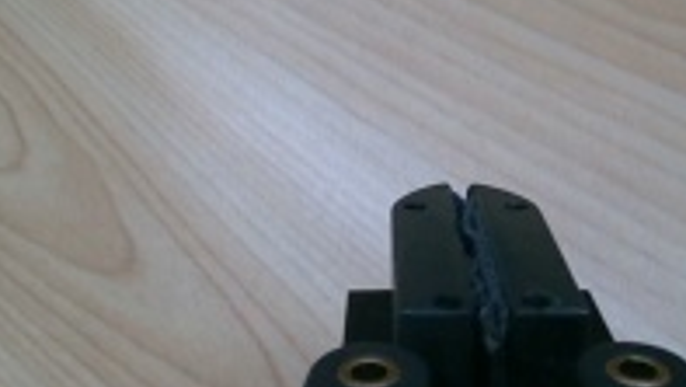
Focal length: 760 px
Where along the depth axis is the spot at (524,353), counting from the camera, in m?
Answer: 0.076
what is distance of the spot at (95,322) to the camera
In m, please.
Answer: 0.142
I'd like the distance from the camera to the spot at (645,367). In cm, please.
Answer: 6.9
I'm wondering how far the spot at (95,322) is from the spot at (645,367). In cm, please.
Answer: 10.4
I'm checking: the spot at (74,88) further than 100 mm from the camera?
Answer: yes
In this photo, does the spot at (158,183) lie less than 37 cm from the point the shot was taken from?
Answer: yes
